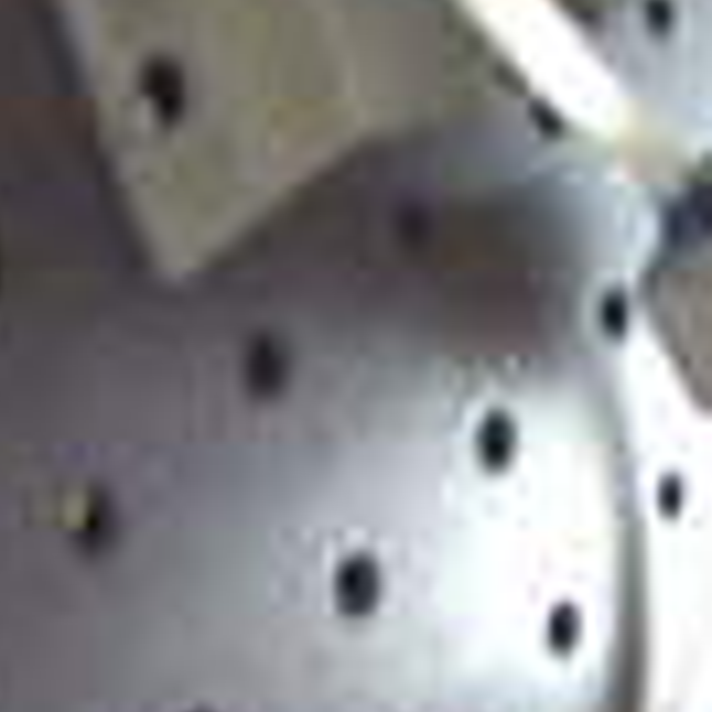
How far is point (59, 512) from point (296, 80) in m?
0.04

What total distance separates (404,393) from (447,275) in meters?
0.01

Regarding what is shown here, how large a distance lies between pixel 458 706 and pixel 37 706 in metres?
0.06

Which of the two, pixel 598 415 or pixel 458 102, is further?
pixel 598 415

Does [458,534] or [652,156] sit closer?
[652,156]

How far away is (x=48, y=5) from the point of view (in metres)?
0.11

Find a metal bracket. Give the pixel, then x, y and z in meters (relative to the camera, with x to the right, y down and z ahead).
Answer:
(264, 16), at (-0.010, -0.028, 0.123)

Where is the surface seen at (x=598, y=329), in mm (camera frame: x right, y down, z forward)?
(33, -3, 154)

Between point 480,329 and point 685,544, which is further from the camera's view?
point 685,544

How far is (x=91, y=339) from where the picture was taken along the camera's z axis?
118 millimetres

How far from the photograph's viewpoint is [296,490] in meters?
0.13

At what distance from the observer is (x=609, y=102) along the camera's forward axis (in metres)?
0.11

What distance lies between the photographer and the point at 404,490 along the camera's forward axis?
139 mm

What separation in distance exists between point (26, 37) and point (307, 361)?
0.139 ft

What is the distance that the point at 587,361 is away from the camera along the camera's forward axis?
153mm

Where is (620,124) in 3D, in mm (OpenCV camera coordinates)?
(27, -18, 114)

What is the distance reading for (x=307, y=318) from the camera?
5.17 inches

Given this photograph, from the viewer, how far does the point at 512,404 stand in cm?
14.7
